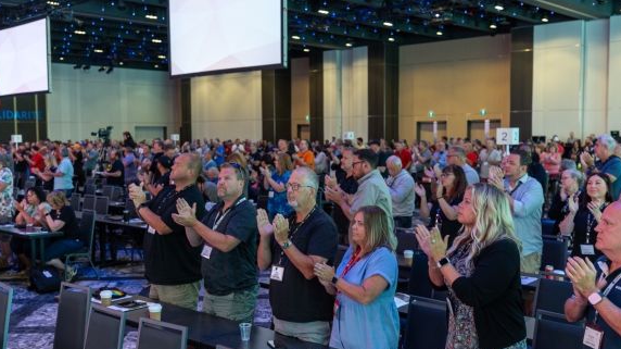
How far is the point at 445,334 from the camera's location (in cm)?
331

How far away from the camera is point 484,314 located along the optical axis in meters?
2.70

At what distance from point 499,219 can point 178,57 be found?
17.1ft

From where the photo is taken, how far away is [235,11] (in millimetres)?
6395

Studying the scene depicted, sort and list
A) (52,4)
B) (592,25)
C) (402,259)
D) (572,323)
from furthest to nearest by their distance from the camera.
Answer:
(592,25) → (52,4) → (402,259) → (572,323)

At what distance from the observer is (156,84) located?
31.5 m

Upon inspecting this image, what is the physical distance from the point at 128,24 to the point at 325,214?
17805mm

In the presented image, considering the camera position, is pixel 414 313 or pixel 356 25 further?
pixel 356 25

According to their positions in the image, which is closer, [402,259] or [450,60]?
[402,259]

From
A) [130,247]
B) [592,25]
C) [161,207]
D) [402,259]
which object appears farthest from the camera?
[592,25]

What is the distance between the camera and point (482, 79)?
2247 cm

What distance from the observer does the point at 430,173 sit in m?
10.8

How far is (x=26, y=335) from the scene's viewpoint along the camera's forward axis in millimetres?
5502

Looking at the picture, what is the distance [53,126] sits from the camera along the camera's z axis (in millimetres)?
28122

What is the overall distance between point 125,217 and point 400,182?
144 inches

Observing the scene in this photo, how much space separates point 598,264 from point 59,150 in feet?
45.0

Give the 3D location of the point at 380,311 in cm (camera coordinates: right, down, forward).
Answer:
(34, 67, 308)

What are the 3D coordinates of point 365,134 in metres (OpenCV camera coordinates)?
(2.10, -1.54, 24.28)

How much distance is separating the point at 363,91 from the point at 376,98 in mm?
682

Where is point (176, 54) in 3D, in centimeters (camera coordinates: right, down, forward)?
(-152, -135, 717)

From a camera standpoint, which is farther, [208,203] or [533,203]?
[208,203]

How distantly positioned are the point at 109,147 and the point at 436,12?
34.2ft

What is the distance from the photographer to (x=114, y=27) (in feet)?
66.4
